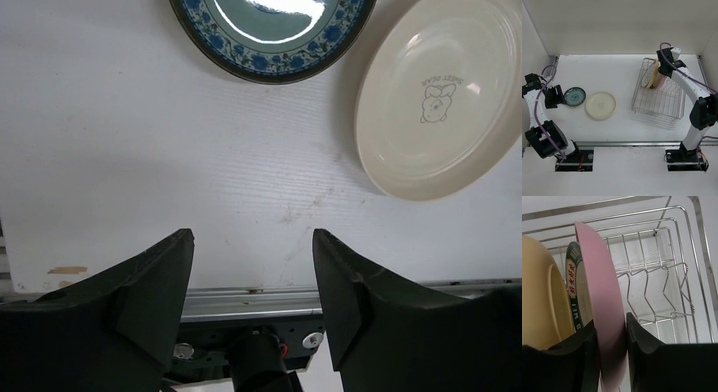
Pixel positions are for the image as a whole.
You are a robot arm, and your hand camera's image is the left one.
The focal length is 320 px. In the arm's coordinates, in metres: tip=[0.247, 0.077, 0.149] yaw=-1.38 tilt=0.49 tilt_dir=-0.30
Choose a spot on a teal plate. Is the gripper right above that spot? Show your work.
Teal plate: pixel (269, 33)
Spot straight below the gripper: (216, 149)
Error right in the picture: about 0.042 m
Error up in the picture: about 0.087 m
Picture right, in the arm's axes = (cos(yaw), sin(yaw)) = (cos(-1.38), sin(-1.38)) = (0.190, -0.982)
Picture up, in the arm's axes = (-sin(yaw), cos(yaw)) = (0.982, 0.190)
Move = error right * picture right + error up * picture up = 0.042 * (0.190, -0.982) + 0.087 * (0.982, 0.190) = (0.093, -0.025) m
New position = tip + move = (0.247, 0.077) + (0.093, -0.025) = (0.340, 0.052) m
Distance to move = sqrt(0.093^2 + (-0.025)^2) = 0.096 m
Lined up (within 0.02 m)? 0.096 >= 0.02, so no
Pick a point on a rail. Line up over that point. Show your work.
Rail: pixel (253, 294)
Spot straight below the gripper: (216, 149)
Error right in the picture: about 0.030 m
Error up in the picture: about -0.177 m
Picture right, in the arm's axes = (cos(yaw), sin(yaw)) = (cos(-1.38), sin(-1.38)) = (0.190, -0.982)
Picture up, in the arm's axes = (-sin(yaw), cos(yaw)) = (0.982, 0.190)
Move = error right * picture right + error up * picture up = 0.030 * (0.190, -0.982) + (-0.177) * (0.982, 0.190) = (-0.168, -0.063) m
New position = tip + move = (0.247, 0.077) + (-0.168, -0.063) = (0.079, 0.014) m
Distance to move = sqrt((-0.168)^2 + (-0.063)^2) = 0.179 m
Lined up before the move (within 0.02 m)? 0.179 >= 0.02, so no
